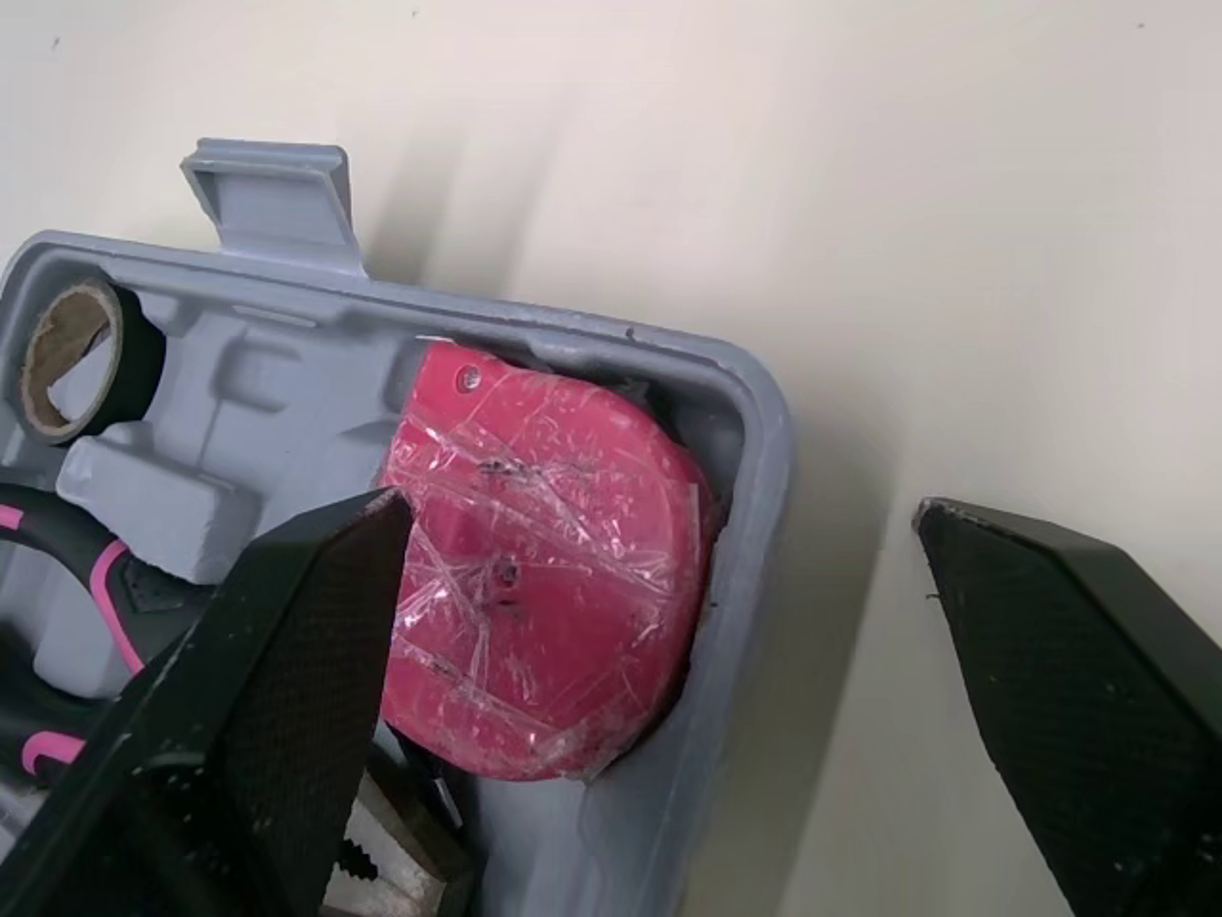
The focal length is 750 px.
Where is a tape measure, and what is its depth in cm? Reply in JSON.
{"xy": [535, 556], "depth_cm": 10.7}
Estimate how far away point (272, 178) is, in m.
0.131
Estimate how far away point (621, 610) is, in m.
0.100
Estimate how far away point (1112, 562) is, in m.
0.072
